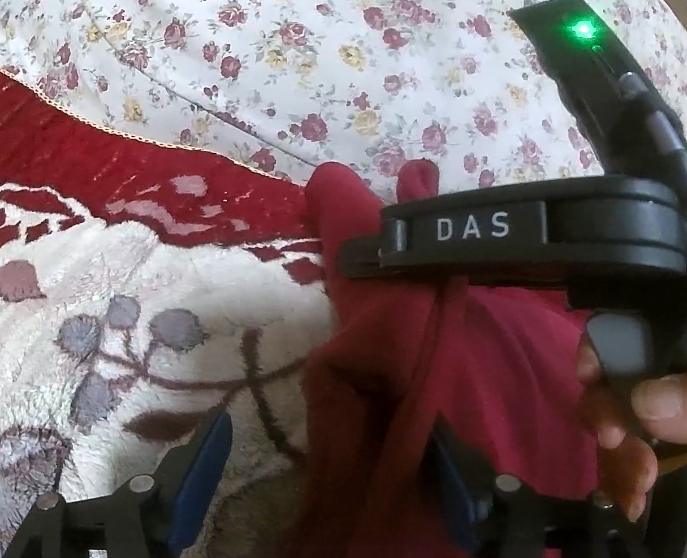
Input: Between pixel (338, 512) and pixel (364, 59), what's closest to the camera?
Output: Pixel (338, 512).
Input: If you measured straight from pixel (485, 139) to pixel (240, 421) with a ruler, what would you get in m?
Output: 0.326 m.
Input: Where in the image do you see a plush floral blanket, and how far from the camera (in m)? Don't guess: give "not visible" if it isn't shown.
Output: (47, 350), 0.109 m
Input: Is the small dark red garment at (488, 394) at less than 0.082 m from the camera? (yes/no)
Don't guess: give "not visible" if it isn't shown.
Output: No.
